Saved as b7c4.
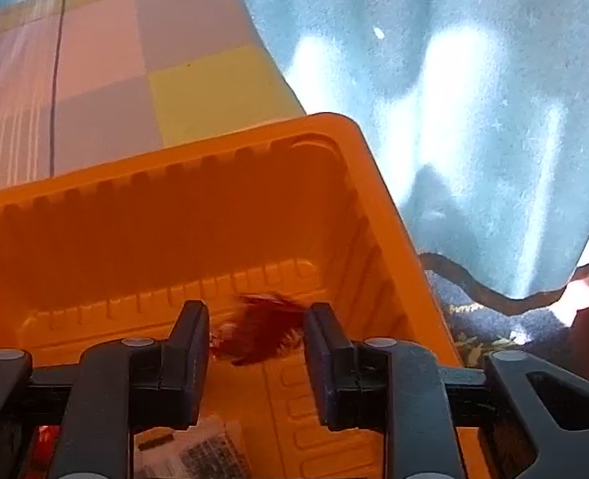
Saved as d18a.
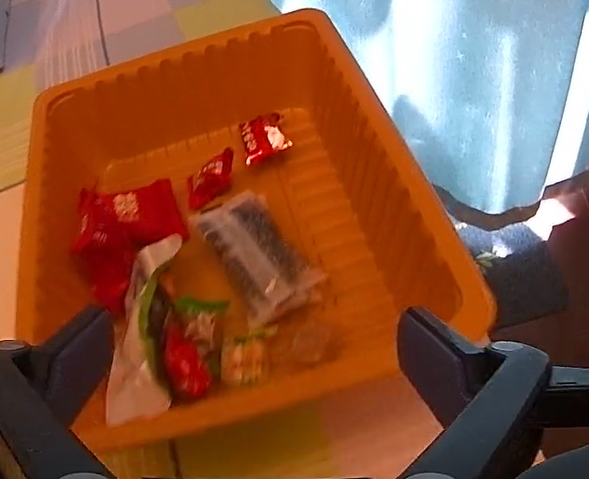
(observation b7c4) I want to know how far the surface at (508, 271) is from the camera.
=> 99.9 cm
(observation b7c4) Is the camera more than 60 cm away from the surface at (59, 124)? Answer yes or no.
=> no
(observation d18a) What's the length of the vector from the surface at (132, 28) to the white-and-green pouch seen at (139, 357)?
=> 37.3 cm
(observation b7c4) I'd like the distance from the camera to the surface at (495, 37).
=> 70.1 cm
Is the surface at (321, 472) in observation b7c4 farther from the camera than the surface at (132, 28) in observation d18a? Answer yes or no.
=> no
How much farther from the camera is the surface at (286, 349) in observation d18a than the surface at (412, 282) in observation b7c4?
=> 10.0 cm
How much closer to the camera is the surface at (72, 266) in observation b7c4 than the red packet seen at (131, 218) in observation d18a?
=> 7.7 cm
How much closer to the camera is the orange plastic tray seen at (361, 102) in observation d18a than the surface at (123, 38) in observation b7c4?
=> 13.7 cm
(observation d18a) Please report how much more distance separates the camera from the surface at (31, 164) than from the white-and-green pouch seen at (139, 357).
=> 5.1 cm
